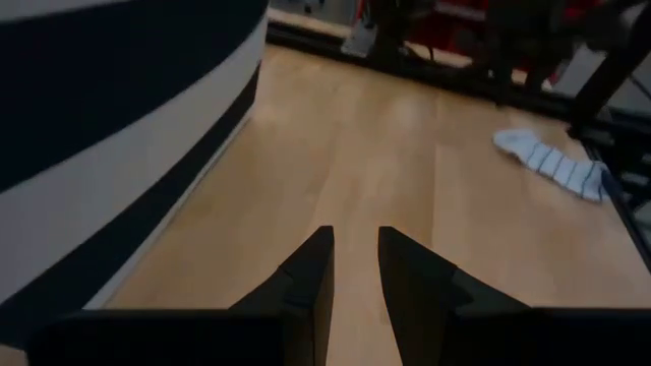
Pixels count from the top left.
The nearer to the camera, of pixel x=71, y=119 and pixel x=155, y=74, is pixel x=71, y=119.
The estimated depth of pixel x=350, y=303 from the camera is 28.3 cm.
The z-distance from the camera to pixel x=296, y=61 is 58.6 cm.
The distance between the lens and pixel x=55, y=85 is 12.6 cm.
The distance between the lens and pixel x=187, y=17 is 18.7 cm.
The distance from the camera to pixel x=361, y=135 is 45.8 cm.
